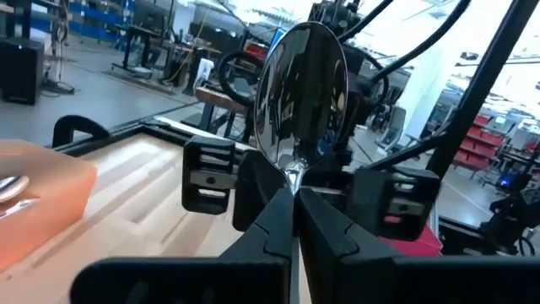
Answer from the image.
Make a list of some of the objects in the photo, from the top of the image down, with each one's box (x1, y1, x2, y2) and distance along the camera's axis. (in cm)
- black computer tower: [0, 37, 44, 105], 273.6 cm
- wooden workbench: [195, 87, 247, 115], 169.0 cm
- red storage bin: [481, 132, 503, 145], 470.4 cm
- wooden workbench: [0, 134, 241, 304], 41.0 cm
- orange box: [0, 139, 97, 272], 30.3 cm
- red storage bin: [474, 144, 496, 158], 476.4 cm
- red storage bin: [467, 154, 489, 170], 483.6 cm

